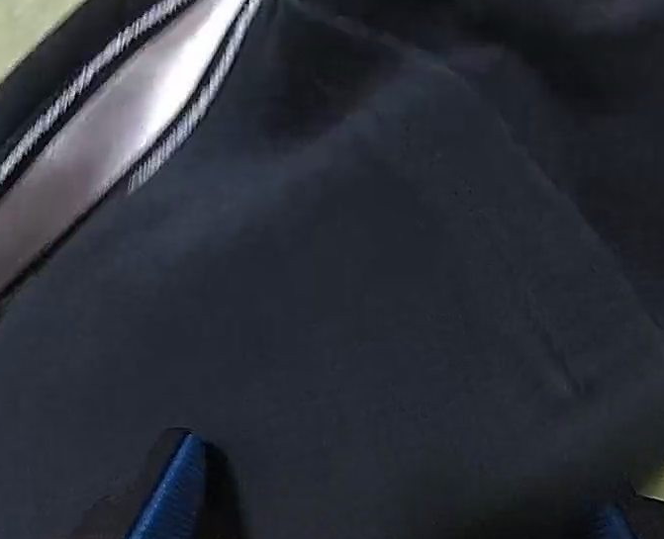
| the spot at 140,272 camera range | 150 mm. |
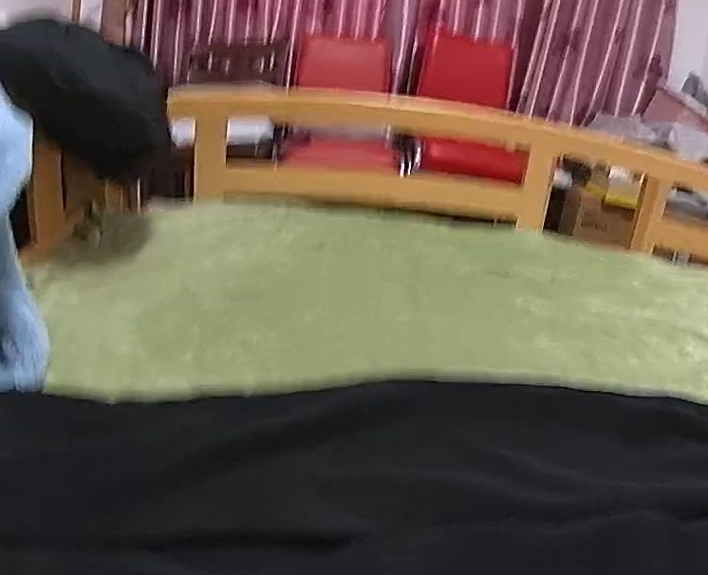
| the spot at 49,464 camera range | 446 mm. |
